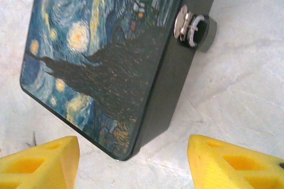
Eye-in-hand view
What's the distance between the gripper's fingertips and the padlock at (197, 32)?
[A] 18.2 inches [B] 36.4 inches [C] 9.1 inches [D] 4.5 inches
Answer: D
